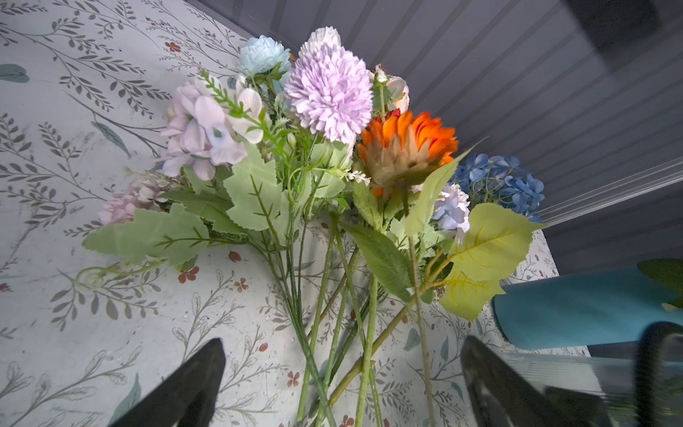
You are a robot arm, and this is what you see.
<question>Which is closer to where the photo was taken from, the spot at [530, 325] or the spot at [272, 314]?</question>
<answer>The spot at [272, 314]</answer>
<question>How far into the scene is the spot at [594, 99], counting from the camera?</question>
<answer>Roughly 44.6 cm</answer>
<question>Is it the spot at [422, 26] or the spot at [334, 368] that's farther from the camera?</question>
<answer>The spot at [422, 26]</answer>
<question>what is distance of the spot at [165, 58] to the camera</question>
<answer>Roughly 27.6 cm</answer>
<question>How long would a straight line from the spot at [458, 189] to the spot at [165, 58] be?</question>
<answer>Roughly 39.6 cm</answer>
